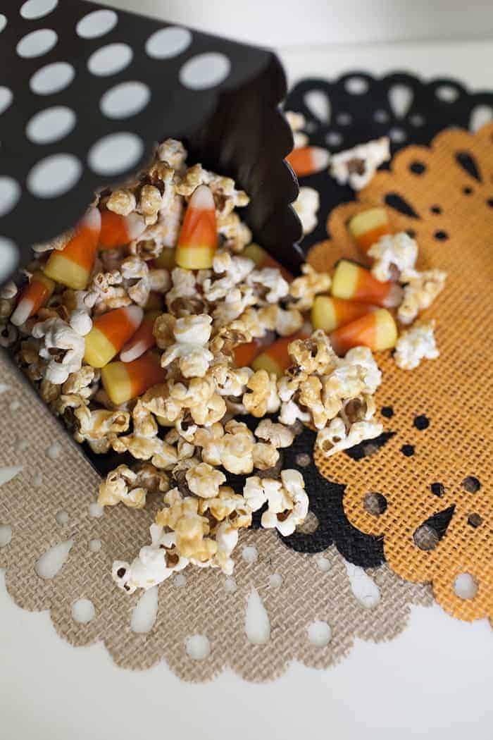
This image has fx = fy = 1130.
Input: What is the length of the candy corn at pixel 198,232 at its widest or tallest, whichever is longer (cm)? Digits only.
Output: 2.1
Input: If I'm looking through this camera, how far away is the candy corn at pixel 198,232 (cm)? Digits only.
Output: 27.8
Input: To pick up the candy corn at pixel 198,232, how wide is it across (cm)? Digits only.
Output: 0.9
